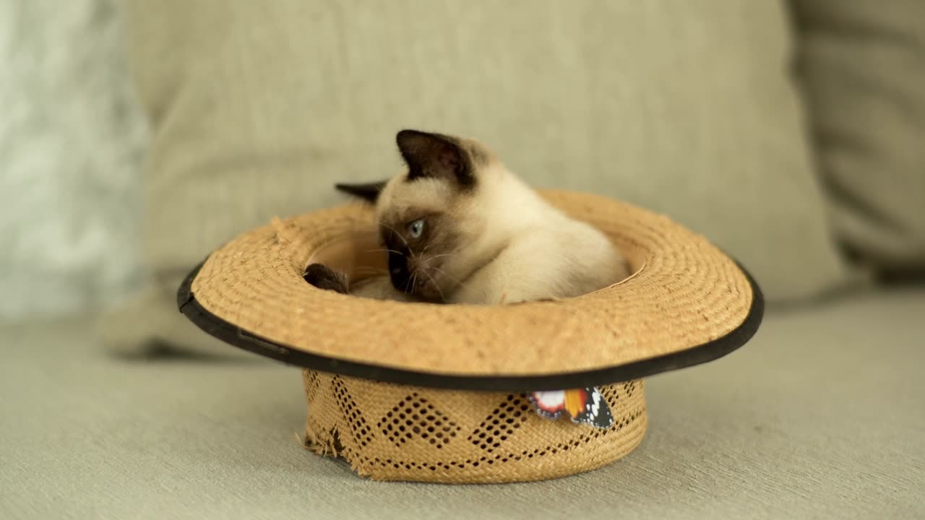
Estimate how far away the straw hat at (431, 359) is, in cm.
97.5
